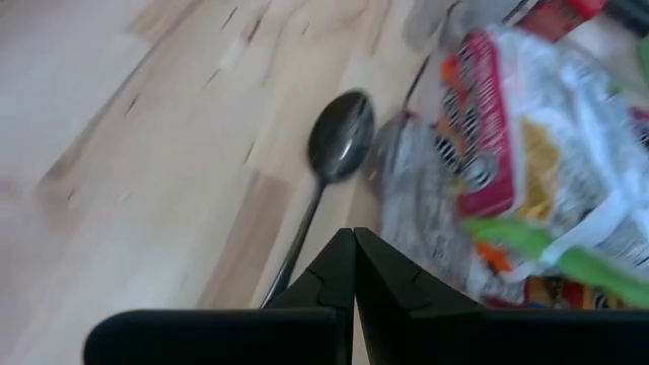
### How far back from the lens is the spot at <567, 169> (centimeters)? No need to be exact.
~11 centimeters

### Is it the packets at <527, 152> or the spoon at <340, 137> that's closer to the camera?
The packets

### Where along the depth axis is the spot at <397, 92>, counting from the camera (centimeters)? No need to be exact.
~29 centimeters

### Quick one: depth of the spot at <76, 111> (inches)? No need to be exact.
~8 inches

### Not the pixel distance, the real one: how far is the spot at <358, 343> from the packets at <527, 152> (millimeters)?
~149 millimeters

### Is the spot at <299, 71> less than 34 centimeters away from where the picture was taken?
Yes

